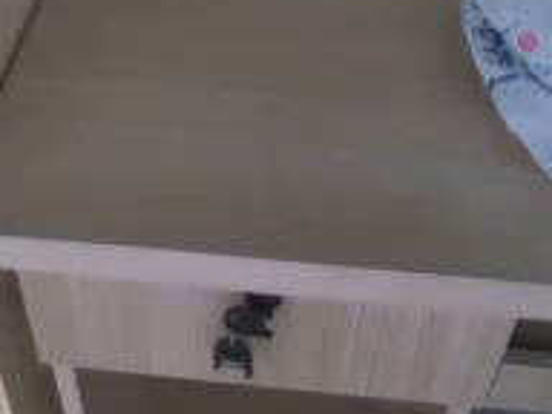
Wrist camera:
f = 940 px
Between the point at (536,332) and the point at (148,406), which is further from where the shot was taken?
the point at (148,406)

Need depth of the point at (326,127) from the camera.
around 549 millimetres

Based on this photo, what's the distance between the point at (487,383) and the point at (518,182)?
around 126 millimetres

